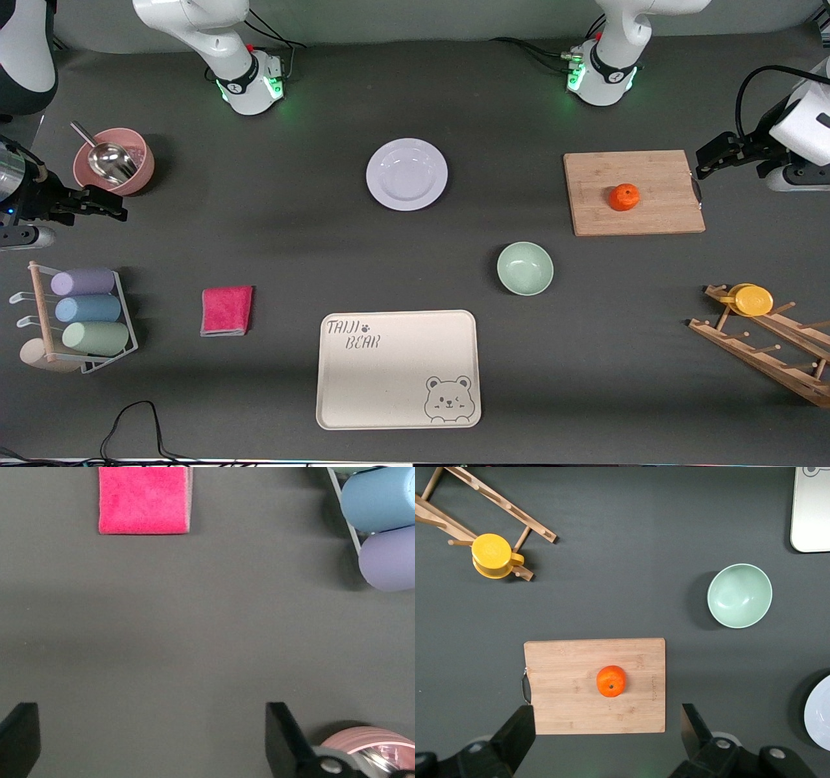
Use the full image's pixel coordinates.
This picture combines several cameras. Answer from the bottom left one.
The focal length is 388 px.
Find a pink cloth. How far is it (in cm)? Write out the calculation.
Pixel: (144, 488)
Edges: (99, 486), (192, 486)
Size in pixels = 192 − 99 = 93 px
Real size ≈ 12.0 cm
Distance from the camera = focal length × real size ÷ size in pixels = 388 × 12.0 ÷ 93 = 50.1 cm
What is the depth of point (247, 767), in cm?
60.8
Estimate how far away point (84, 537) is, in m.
0.534
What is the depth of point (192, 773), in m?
0.611
